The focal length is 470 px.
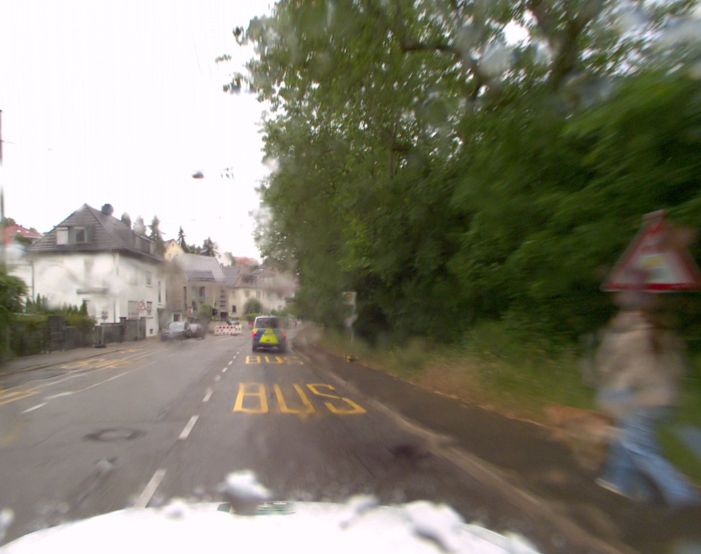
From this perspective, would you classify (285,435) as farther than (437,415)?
No

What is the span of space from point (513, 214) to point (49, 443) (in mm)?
8052

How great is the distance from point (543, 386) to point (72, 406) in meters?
7.91

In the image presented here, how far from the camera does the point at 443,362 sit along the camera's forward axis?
10503 millimetres

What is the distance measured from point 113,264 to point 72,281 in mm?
3874

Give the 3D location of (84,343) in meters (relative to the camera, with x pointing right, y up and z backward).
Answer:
(-15.15, -3.64, -24.20)

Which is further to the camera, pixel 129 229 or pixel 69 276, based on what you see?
pixel 129 229

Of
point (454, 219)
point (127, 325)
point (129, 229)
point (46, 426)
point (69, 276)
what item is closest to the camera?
point (46, 426)

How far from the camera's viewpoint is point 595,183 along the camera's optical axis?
9.02m

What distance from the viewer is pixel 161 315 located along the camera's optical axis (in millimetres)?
46214

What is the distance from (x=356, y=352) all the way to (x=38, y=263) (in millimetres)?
31329

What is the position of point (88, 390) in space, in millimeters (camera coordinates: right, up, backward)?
(-6072, -2574, -9757)

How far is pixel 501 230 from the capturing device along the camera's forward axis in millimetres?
8810

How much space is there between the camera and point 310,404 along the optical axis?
8.83 m

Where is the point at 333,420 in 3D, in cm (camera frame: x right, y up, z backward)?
(-30, -228, -747)

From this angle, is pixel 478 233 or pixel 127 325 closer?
pixel 478 233

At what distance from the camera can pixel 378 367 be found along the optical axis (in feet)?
48.4

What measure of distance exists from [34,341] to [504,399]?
19.9 meters

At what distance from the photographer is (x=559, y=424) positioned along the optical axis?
5.19m

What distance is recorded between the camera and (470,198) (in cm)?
872

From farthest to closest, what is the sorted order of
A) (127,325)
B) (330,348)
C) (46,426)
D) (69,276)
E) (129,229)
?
1. (129,229)
2. (69,276)
3. (127,325)
4. (330,348)
5. (46,426)

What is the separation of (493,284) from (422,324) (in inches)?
166

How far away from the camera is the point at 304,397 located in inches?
388
